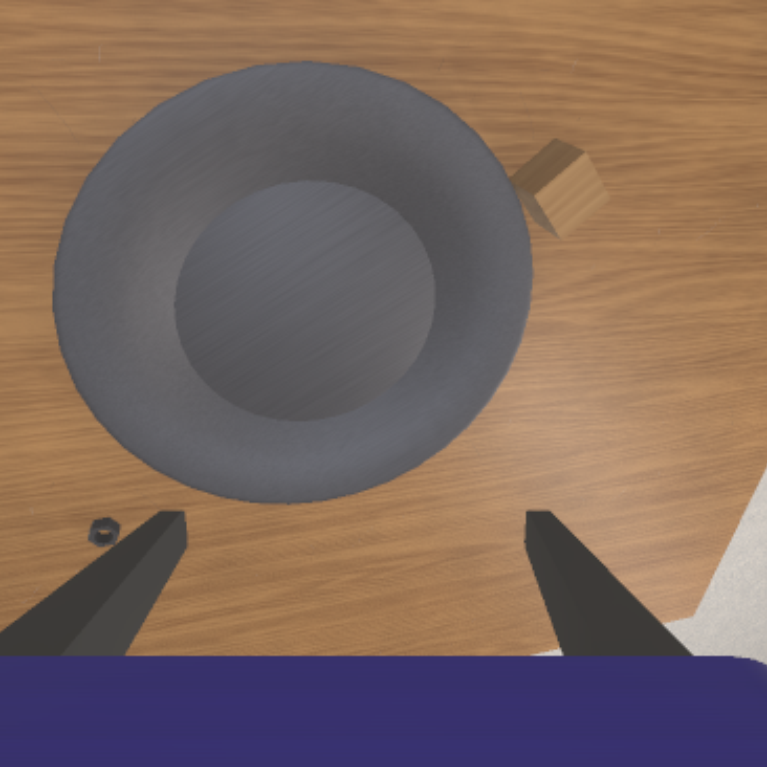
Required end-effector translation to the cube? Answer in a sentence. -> The three-part move needed to put the fingertips on the cube is 9.2 cm right, 8.8 cm up and 19.1 cm forward.
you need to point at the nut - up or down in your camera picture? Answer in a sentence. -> From the wrist cam's viewpoint, getting the tool on the nut means going down.
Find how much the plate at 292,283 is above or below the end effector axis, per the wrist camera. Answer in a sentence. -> In the end effector frame, the vertical misalignment between the approach axis and the plate is 4.0 cm up.
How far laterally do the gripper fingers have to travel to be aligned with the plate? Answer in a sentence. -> Centering the tool tip on the plate calls for a sideways translation of 4.6 cm left.
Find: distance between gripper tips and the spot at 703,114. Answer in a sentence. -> The straight-line distance between the gripper tips and the spot at 703,114 is 32.6 cm.
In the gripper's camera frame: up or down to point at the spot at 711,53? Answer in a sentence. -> In the wrist camera image, pointing straight at the spot at 711,53 requires the gripper to move up.
